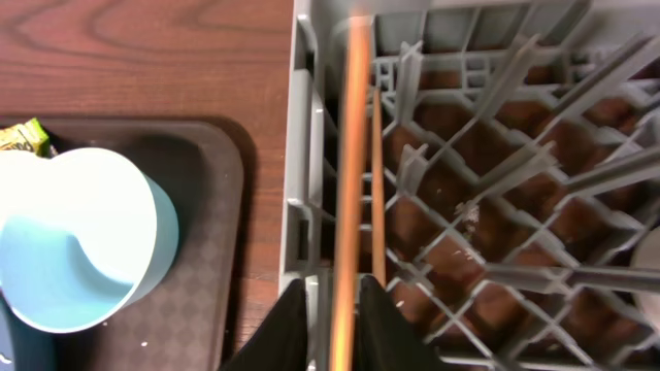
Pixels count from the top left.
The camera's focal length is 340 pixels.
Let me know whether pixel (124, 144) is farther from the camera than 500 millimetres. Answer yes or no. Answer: no
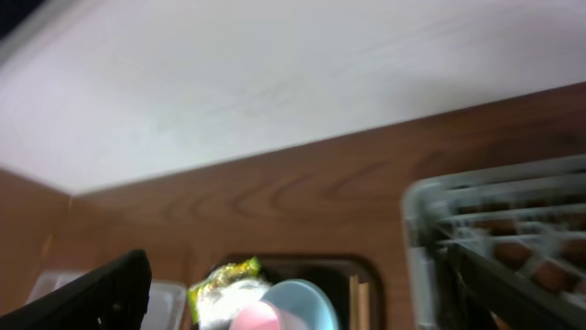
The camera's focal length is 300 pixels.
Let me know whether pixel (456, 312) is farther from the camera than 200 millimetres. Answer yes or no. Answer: no
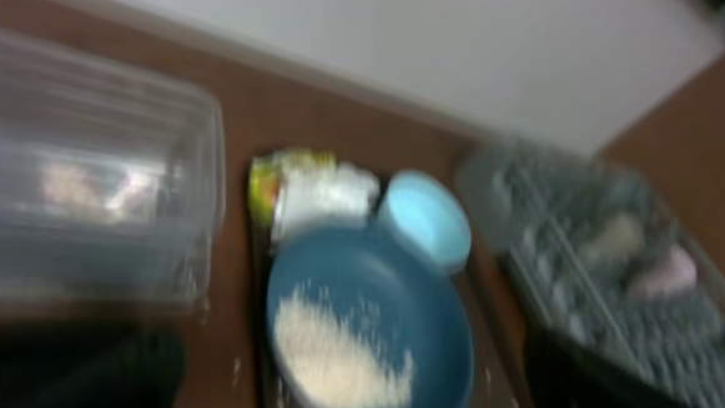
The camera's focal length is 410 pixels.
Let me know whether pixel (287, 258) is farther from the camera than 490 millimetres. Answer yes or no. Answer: no
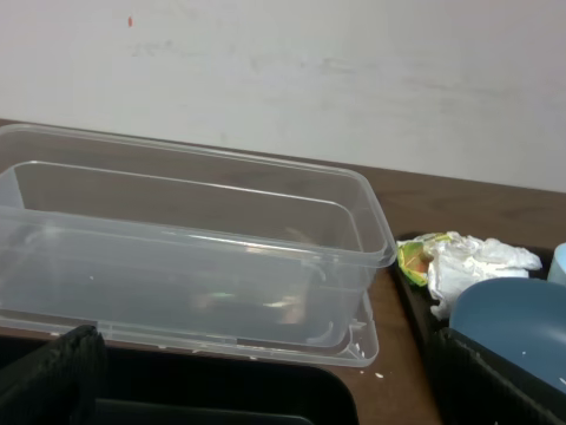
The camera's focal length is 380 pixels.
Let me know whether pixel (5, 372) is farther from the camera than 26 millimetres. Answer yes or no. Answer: yes
